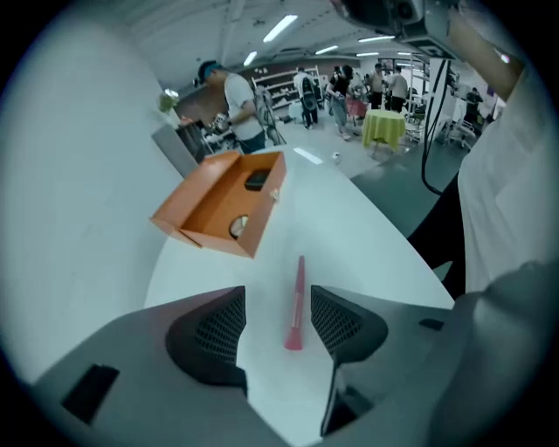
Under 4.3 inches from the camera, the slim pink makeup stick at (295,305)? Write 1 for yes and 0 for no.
0
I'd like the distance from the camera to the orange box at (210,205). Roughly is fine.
The orange box at (210,205) sits about 10 inches away.
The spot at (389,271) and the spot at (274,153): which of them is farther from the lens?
My answer is the spot at (274,153).
